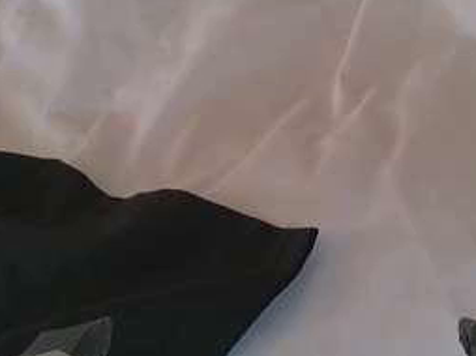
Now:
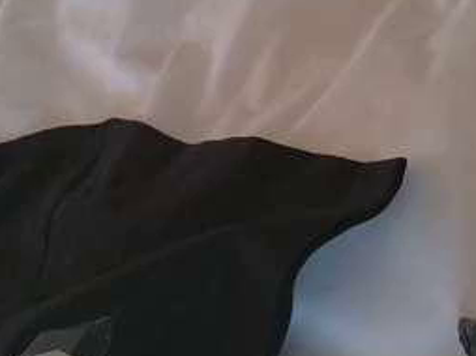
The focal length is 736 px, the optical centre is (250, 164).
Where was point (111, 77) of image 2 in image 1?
[40, 134]
